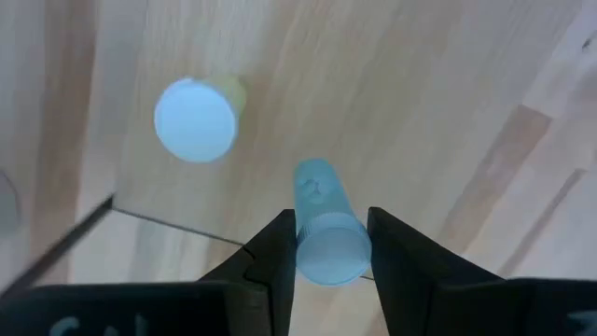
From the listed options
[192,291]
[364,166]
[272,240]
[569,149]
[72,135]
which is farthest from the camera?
[569,149]

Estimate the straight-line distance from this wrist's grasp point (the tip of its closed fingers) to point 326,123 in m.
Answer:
0.07

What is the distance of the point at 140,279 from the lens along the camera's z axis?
251mm

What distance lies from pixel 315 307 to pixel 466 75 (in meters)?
0.22

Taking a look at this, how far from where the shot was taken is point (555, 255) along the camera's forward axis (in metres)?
0.27

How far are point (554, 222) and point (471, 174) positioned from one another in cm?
14.3

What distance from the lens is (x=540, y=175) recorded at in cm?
23.7

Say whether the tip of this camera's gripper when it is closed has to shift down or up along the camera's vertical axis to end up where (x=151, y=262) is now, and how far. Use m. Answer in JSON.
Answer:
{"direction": "down", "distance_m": 0.056}

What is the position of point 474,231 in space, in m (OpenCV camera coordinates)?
(0.146, 0.052, 0.254)

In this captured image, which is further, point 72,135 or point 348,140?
point 72,135

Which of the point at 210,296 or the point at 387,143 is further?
the point at 387,143

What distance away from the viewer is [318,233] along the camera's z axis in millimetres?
91

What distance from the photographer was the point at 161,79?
14.9cm

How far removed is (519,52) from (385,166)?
3.54 inches

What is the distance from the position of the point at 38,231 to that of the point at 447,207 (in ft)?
0.97

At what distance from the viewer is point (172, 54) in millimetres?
145

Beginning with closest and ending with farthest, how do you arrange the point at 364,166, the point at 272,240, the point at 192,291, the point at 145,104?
the point at 192,291
the point at 272,240
the point at 145,104
the point at 364,166

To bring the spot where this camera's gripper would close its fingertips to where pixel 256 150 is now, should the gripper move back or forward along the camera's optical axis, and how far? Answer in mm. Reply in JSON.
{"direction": "forward", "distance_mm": 57}

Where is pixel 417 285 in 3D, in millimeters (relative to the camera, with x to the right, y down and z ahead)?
(26, 26, 67)

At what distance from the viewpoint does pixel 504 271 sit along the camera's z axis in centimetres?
27.4

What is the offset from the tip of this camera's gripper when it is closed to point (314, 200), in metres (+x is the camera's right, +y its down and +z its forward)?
(-0.005, -0.008, 0.008)

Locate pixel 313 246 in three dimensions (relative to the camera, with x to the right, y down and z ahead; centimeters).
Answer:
(0.4, 2.3, 9.2)

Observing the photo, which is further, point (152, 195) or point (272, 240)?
point (152, 195)

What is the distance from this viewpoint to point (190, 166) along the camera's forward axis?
0.551 feet

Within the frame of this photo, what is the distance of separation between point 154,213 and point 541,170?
0.928ft

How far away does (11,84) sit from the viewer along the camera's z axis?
18.7 centimetres

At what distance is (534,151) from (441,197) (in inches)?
4.14
